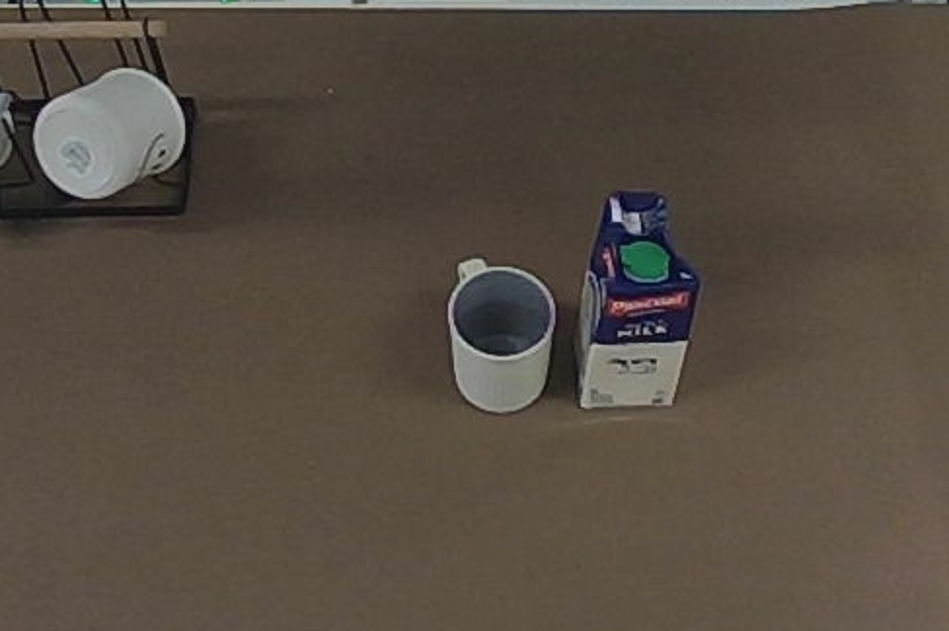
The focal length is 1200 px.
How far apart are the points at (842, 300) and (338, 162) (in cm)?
47.8
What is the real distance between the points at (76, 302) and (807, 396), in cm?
62.4
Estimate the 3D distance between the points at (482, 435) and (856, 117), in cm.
49.7
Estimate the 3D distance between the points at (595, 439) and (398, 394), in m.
0.17
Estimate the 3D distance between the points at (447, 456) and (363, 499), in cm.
7.4
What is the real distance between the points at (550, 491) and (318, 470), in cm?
18.3
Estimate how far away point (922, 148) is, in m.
1.14
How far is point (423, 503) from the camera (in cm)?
92.6
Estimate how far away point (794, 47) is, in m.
1.22
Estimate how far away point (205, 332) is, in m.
1.01
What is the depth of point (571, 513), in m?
0.92
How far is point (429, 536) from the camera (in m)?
0.91
